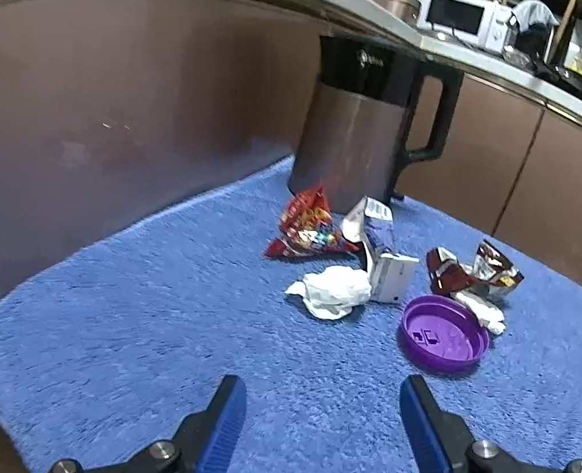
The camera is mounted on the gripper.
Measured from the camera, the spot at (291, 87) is 21.2 inches away.
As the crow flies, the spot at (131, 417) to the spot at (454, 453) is 7.7 inches.
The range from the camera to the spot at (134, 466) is 2.5 inches.
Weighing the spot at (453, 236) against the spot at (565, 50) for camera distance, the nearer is the spot at (453, 236).
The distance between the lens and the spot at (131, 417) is 7.3 inches.
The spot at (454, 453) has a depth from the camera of 2.6 inches.
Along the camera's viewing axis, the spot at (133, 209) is 14.7 inches out.
